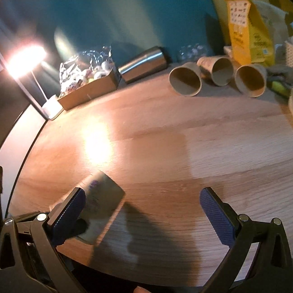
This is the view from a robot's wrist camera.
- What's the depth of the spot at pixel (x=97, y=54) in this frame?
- Approximately 41.6 cm.
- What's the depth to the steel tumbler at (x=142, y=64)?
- Approximately 38.3 cm.
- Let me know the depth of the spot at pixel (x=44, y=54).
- Approximately 35.4 cm.
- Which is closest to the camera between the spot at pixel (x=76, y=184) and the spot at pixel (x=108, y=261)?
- The spot at pixel (x=108, y=261).
